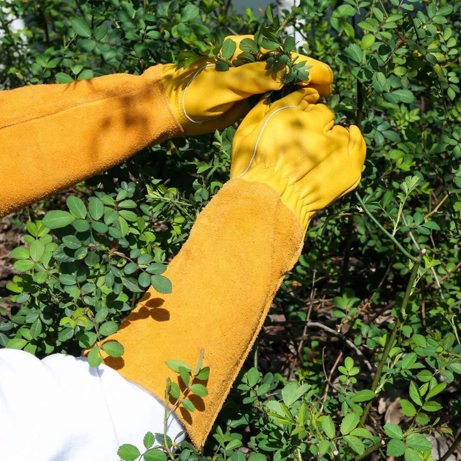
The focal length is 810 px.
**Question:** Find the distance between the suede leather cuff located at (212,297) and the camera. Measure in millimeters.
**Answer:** Approximately 914 millimeters

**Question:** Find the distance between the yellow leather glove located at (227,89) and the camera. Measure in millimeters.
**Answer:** Approximately 1036 millimeters

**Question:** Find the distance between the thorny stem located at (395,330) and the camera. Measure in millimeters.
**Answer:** Approximately 1026 millimeters

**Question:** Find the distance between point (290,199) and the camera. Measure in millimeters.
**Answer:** Approximately 996 millimeters

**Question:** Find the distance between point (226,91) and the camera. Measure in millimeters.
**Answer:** Approximately 1037 millimeters

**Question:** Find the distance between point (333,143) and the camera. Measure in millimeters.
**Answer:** Approximately 1031 millimeters

